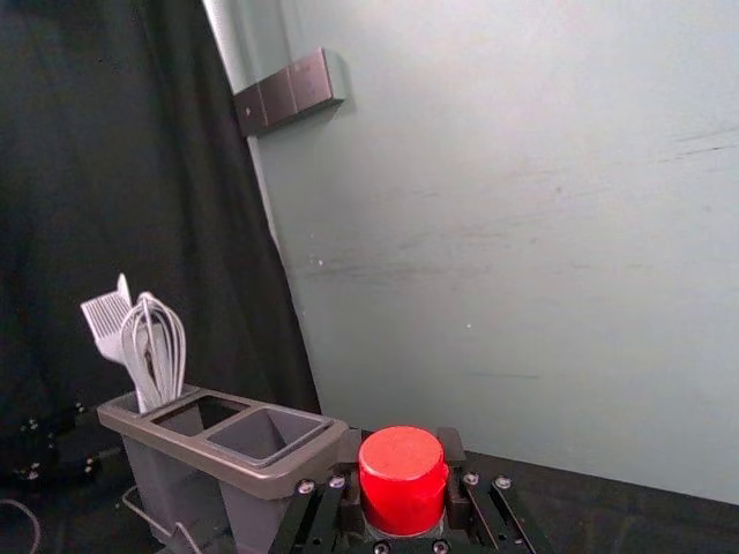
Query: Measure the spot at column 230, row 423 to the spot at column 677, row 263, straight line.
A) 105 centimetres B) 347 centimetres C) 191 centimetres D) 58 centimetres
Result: D
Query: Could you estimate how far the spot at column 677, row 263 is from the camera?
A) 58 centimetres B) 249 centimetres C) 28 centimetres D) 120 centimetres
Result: A
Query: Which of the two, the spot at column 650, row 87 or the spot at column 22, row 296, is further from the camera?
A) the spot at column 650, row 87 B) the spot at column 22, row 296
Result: B
